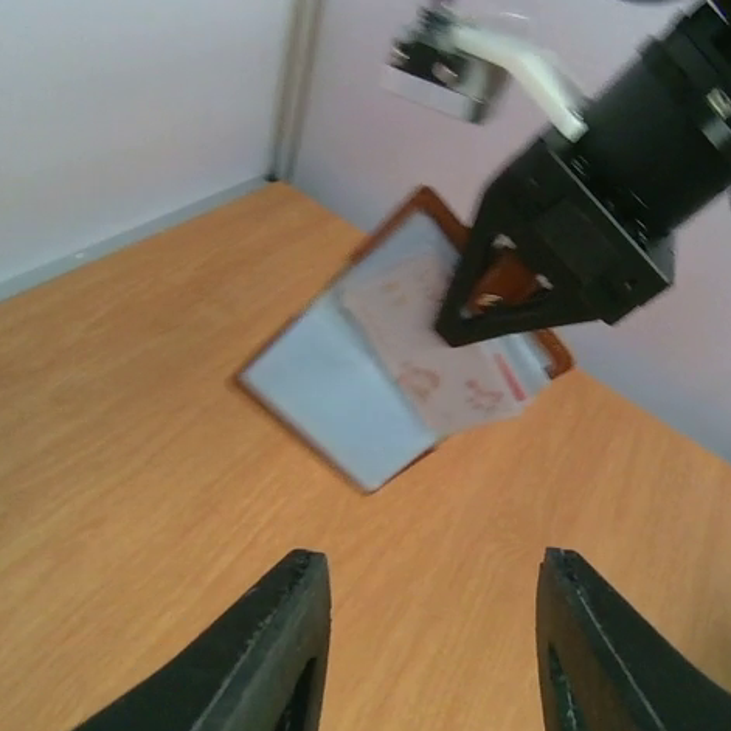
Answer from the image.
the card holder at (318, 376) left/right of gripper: left
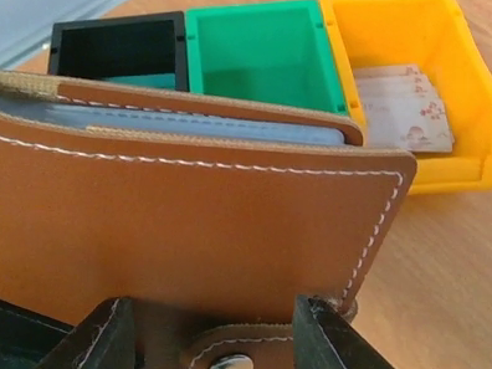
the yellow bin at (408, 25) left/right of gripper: right
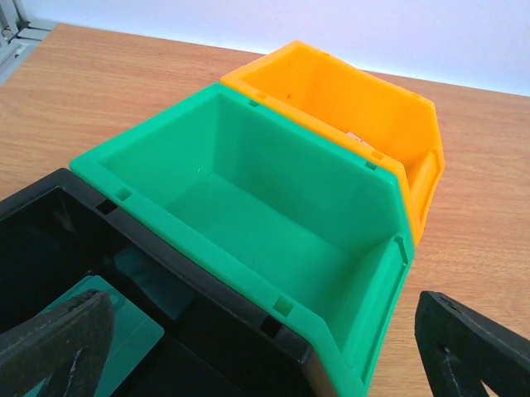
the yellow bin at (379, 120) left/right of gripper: right
